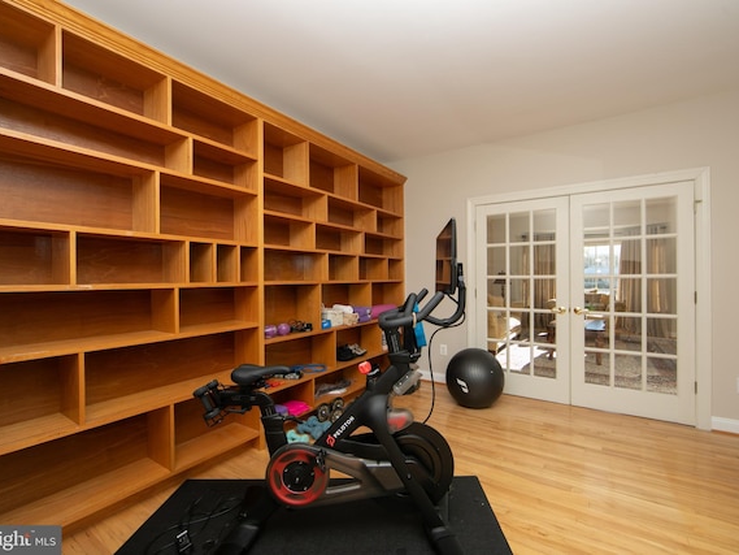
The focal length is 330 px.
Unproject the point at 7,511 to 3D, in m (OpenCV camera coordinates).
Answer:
(-1.66, 1.07, 1.61)

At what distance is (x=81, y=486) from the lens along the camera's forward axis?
1780 millimetres

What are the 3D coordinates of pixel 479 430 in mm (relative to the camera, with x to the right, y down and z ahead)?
(870, 1196, 2528)

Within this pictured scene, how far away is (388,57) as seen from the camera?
2080mm

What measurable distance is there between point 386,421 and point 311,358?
166cm

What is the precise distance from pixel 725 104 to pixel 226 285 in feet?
12.5

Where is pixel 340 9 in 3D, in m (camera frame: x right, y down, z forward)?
(-0.14, -1.38, 1.72)

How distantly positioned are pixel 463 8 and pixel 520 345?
2.78 meters

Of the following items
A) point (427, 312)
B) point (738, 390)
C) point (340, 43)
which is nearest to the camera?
point (427, 312)

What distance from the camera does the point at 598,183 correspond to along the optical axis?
9.20 ft

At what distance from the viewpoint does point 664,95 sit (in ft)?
7.89

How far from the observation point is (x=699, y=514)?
61.3 inches

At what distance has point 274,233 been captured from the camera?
9.12 feet

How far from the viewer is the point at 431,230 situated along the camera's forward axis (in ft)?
12.3

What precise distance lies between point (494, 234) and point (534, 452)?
6.69ft

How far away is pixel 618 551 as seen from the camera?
53.8 inches

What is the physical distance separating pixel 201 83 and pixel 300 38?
0.64 m

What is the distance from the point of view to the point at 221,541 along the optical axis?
1.54 meters

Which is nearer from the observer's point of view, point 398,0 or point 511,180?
point 398,0

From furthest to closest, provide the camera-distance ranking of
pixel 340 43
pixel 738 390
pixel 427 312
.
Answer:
pixel 738 390
pixel 340 43
pixel 427 312

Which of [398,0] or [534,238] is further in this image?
[534,238]

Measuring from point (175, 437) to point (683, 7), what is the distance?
12.4 ft

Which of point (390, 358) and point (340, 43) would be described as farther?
point (340, 43)
